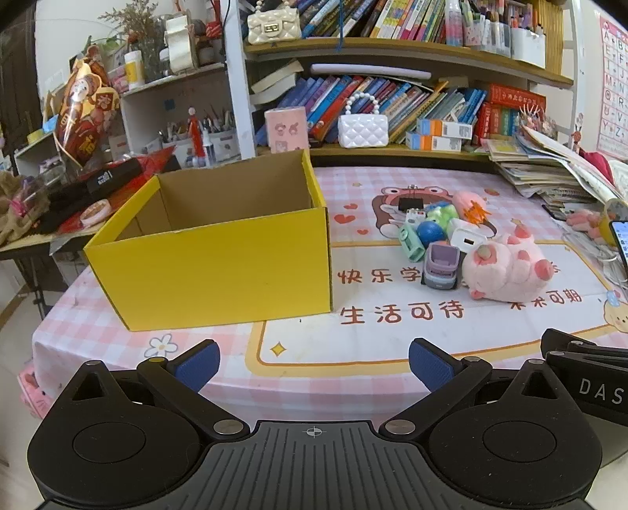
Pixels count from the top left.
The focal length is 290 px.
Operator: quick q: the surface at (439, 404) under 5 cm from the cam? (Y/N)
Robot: N
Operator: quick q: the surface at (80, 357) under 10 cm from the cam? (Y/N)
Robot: N
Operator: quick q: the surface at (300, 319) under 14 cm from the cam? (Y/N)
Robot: N
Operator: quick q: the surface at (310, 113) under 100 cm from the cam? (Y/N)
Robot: Y
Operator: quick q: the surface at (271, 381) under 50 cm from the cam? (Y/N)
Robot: Y
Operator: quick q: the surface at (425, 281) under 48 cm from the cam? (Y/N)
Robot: Y
